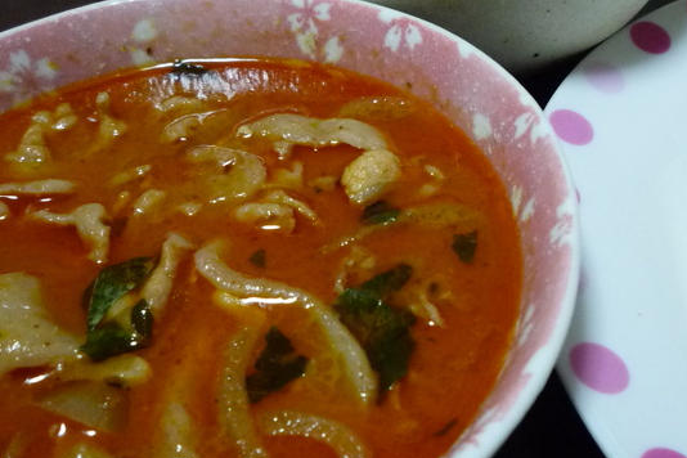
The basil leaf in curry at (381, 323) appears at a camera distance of 0.288 metres.
